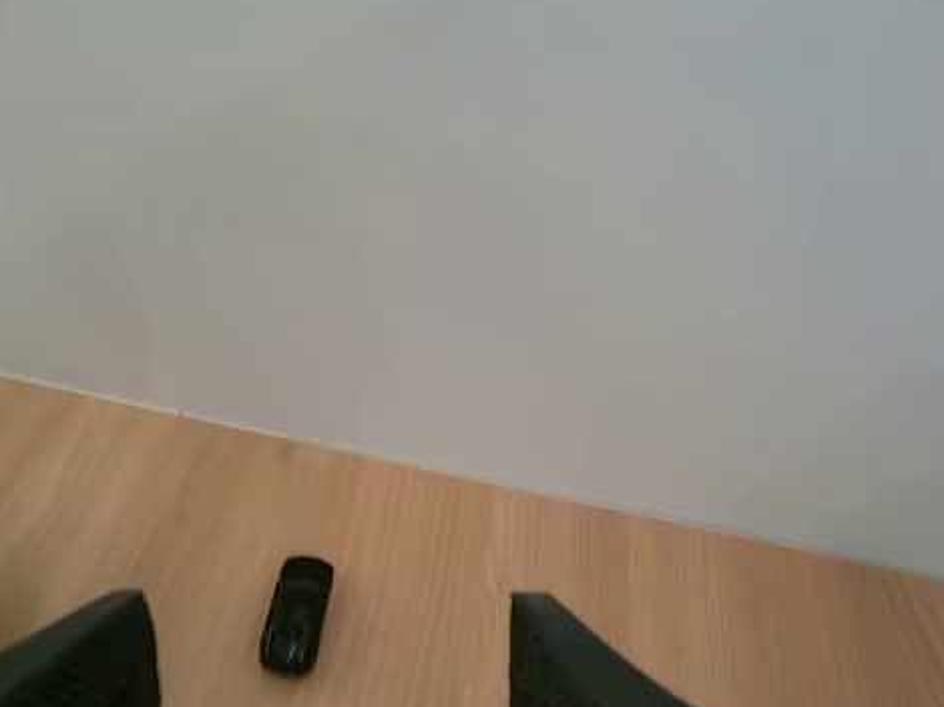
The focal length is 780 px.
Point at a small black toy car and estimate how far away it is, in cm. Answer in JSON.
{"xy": [298, 611], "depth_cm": 38.1}
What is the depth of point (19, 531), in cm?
41.9
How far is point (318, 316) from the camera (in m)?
0.42
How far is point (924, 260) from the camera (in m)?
0.34
